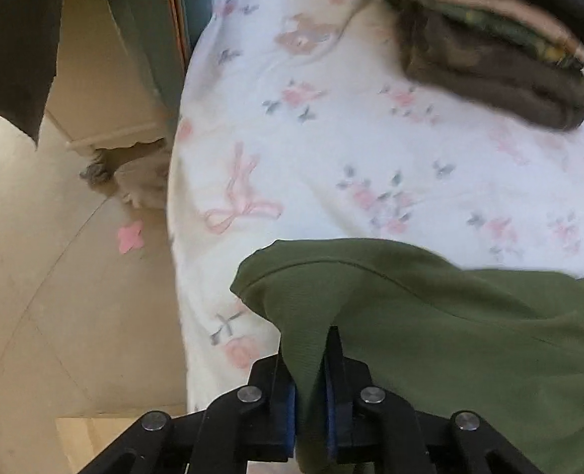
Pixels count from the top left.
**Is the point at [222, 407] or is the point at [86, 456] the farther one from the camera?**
The point at [86, 456] sits farther back.

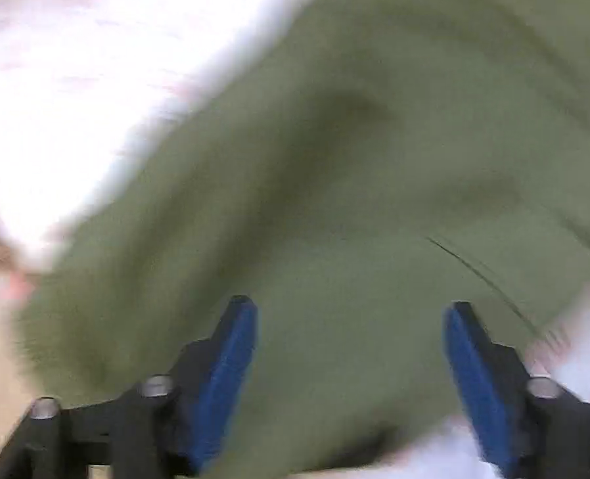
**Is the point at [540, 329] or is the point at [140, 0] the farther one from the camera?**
The point at [140, 0] sits farther back.

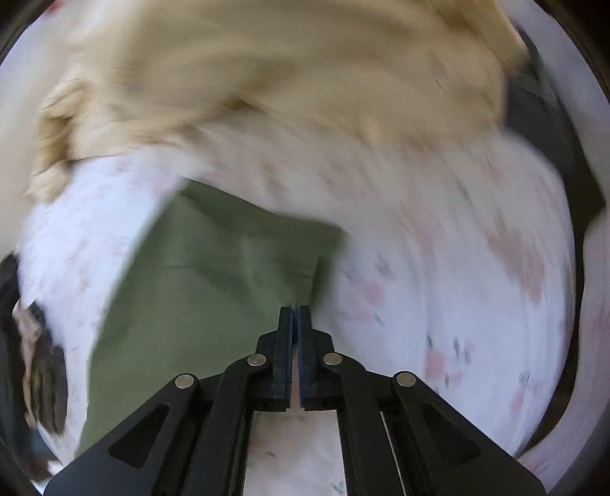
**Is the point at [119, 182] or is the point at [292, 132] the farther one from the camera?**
The point at [119, 182] sits farther back.

